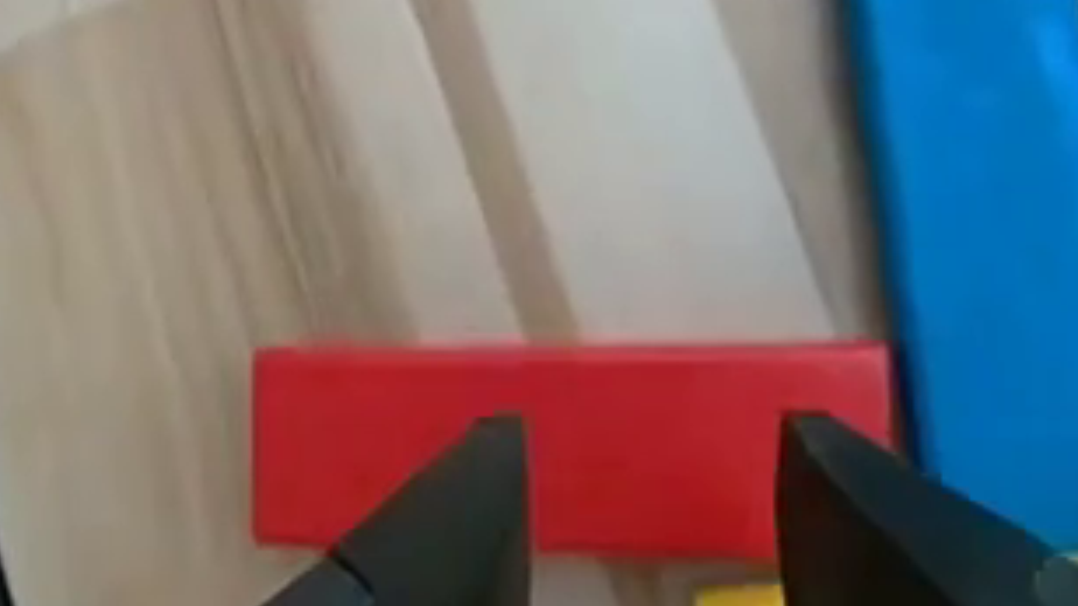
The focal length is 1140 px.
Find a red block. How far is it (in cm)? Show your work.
Pixel: (575, 450)
Opposite edges: (572, 347), (574, 554)
Apparent span = sqrt((574 - 572)^2 + (554 - 347)^2) = 207 px
True span: about 2.8 cm
Depth = focal length * true span / apparent span = 1140 * 2.8 / 207 = 15.4 cm
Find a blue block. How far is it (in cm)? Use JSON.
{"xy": [1002, 190], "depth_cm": 14.6}
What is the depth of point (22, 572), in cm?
18.7
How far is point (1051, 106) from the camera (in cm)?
14.6
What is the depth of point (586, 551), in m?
0.154
